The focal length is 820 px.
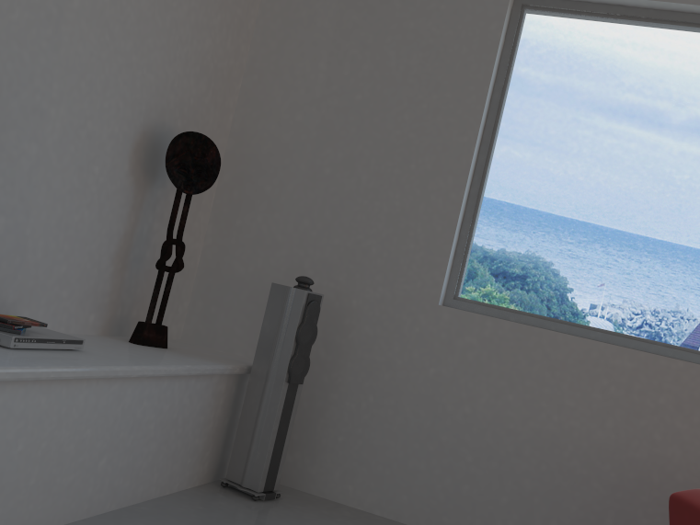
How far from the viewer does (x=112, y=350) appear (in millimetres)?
3695

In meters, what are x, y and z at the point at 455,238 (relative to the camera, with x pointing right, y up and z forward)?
(0.59, 0.13, 4.50)

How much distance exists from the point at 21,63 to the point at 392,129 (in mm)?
2033

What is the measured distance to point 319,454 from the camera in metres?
4.57

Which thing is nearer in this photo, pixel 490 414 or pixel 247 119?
pixel 490 414

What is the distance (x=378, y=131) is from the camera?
468cm

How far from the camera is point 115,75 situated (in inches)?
154

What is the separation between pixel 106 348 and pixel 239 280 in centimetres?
123

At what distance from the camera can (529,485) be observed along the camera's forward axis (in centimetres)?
418

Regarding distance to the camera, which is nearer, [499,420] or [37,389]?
[37,389]

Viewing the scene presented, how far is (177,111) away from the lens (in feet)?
14.5

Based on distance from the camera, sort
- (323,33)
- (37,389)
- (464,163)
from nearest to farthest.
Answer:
(37,389) → (464,163) → (323,33)

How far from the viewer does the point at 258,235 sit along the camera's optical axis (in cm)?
485

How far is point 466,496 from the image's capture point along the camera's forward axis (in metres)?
4.28

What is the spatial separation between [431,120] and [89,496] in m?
2.64

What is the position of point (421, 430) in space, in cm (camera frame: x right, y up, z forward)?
(39, -92, 440)

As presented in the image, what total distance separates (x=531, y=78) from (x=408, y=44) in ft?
2.36

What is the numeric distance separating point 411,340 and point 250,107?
67.9 inches

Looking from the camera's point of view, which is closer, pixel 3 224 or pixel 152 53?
pixel 3 224

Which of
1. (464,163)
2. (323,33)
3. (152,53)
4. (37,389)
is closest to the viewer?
(37,389)

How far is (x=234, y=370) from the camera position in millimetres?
4210

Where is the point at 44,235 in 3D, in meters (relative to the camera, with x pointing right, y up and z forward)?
(-1.35, 0.12, 3.67)

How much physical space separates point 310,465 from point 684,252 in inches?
91.8
